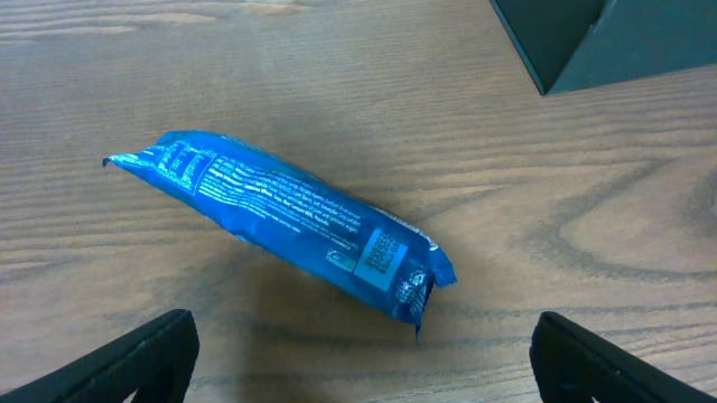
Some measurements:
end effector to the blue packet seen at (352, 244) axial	7.0 cm
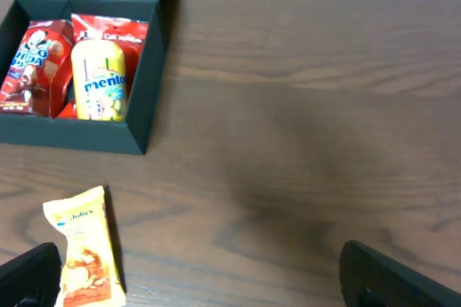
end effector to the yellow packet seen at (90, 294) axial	12.8 cm
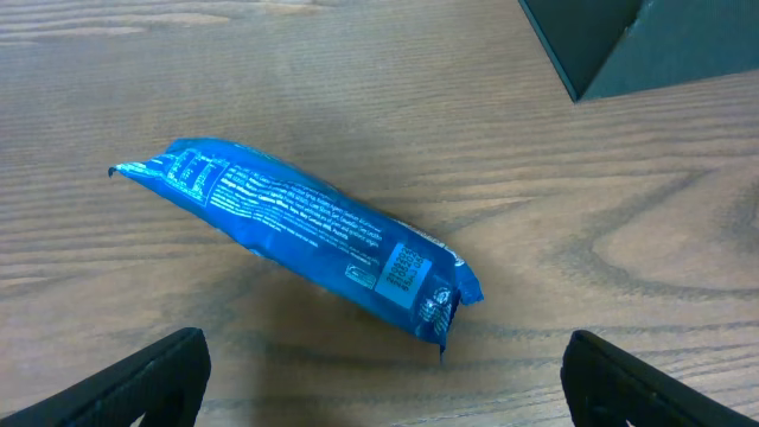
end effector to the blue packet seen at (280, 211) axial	8.8 cm
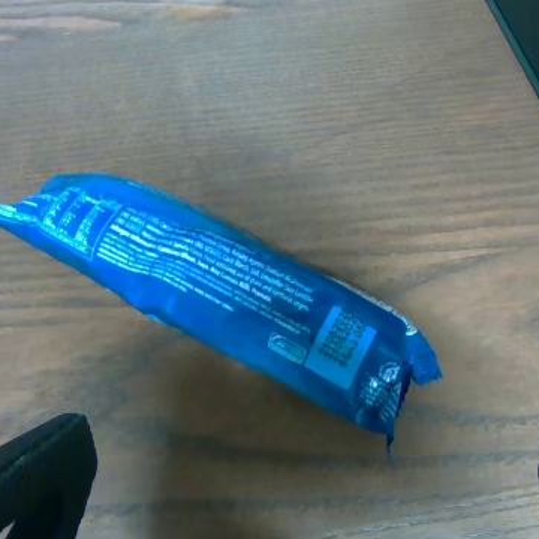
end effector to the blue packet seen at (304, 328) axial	6.9 cm
